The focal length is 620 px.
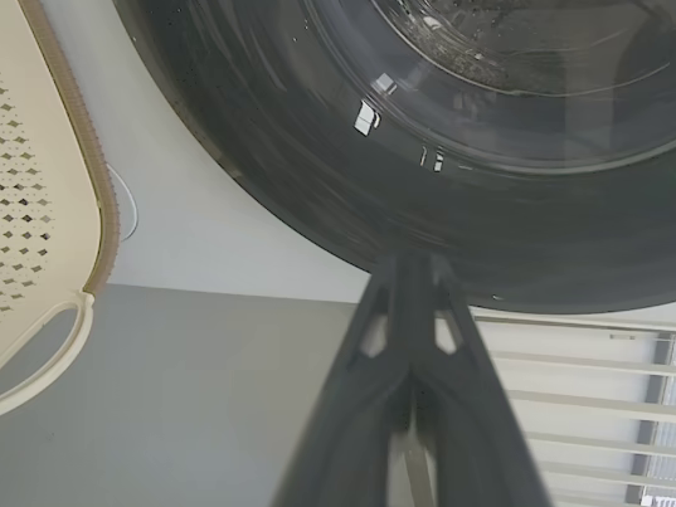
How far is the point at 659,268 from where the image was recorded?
1.149 feet

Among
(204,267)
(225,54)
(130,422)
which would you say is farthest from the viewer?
(130,422)

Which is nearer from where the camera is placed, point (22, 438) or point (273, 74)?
point (273, 74)

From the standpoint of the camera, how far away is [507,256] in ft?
1.232

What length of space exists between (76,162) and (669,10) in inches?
15.82

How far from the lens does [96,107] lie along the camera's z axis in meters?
0.451

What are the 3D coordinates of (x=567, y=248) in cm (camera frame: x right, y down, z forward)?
(14.0, -0.2, 36.3)

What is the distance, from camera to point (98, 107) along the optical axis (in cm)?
45.0

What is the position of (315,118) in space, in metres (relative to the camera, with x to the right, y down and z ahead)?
(-0.013, -0.079, 0.361)

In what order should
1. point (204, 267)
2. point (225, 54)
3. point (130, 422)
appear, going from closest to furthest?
1. point (225, 54)
2. point (204, 267)
3. point (130, 422)

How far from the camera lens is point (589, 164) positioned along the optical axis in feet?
1.122

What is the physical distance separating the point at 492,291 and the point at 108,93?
0.294 meters

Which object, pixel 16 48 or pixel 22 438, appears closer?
pixel 16 48

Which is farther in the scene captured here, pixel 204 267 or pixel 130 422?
pixel 130 422

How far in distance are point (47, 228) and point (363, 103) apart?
0.260 metres

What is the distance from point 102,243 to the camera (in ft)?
1.555

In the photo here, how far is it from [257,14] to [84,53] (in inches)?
6.02

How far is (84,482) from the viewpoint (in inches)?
26.10

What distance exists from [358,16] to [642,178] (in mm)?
196

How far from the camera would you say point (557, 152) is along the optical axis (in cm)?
35.2

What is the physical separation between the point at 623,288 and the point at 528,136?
11.0cm

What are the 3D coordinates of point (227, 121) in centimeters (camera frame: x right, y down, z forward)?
(-6.3, -7.6, 36.0)

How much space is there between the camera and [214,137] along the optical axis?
0.370 metres
